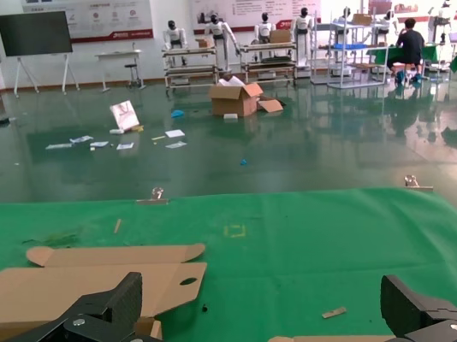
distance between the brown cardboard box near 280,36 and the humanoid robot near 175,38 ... 206.0 cm
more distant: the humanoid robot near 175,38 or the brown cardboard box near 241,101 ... the humanoid robot
